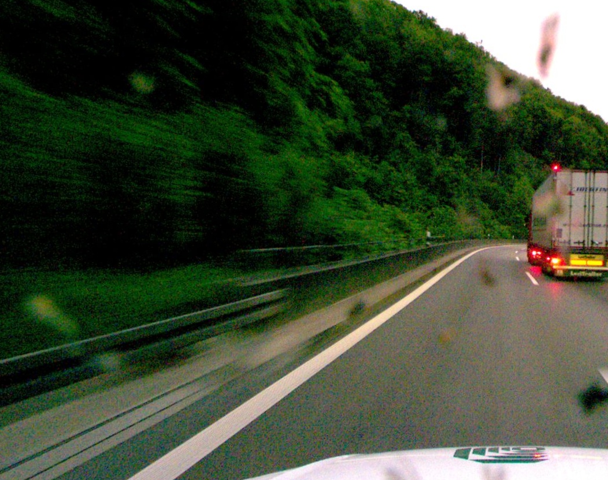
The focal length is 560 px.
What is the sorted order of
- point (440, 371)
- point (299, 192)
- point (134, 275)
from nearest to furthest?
point (440, 371) → point (134, 275) → point (299, 192)

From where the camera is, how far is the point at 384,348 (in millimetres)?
7824

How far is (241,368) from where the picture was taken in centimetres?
714

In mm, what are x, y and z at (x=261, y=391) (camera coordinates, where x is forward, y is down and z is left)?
(5949, 1476, 343)

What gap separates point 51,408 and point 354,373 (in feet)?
8.76

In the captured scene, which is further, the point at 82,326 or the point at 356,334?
the point at 356,334

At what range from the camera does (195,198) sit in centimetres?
1266

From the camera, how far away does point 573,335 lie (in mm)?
7834

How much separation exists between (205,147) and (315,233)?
9.49 meters

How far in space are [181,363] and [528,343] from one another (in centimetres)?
438

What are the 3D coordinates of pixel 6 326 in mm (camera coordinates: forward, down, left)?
(7681, 949, 3081)

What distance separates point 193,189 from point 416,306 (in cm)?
591

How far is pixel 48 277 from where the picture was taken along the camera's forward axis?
32.3 ft

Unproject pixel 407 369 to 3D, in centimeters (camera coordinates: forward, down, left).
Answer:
(647, 148, -119)

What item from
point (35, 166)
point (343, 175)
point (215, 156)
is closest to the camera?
point (35, 166)

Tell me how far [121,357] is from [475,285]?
12.9 metres

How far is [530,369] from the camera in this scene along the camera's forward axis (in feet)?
19.5

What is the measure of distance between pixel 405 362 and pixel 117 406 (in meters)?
2.91

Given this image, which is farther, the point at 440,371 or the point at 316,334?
the point at 316,334

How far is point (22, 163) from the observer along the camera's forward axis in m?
10.4

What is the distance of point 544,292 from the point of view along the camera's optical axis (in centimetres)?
1421

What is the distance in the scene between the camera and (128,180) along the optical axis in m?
12.1

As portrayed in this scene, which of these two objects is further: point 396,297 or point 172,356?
point 396,297
